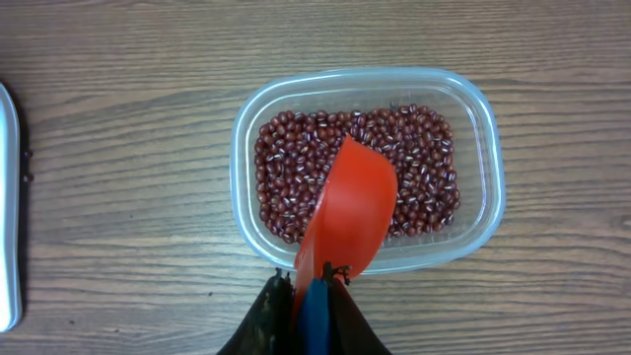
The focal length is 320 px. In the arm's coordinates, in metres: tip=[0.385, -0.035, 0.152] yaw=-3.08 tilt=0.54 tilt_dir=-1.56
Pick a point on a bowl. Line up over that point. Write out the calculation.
Bowl: at (365, 89)
Where the gripper would land: (307, 242)
Offset right in the picture ~ 0.034 m
Offset up in the picture ~ 0.100 m
Picture right, in the arm's axes = (cos(yaw), sin(yaw)) = (cos(-3.08), sin(-3.08)) = (-0.998, -0.062)
Picture up, in the arm's axes = (-sin(yaw), cos(yaw)) = (0.062, -0.998)
Move = offset right * picture right + offset up * picture up = 0.034 * (-0.998, -0.062) + 0.100 * (0.062, -0.998) = (-0.028, -0.102) m
Goal = tip + move = (0.385, -0.035) + (-0.028, -0.102) = (0.357, -0.137) m
Length of the move = sqrt((-0.028)**2 + (-0.102)**2) = 0.106 m
Lined up already (within 0.02 m)? 0.106 >= 0.02, so no
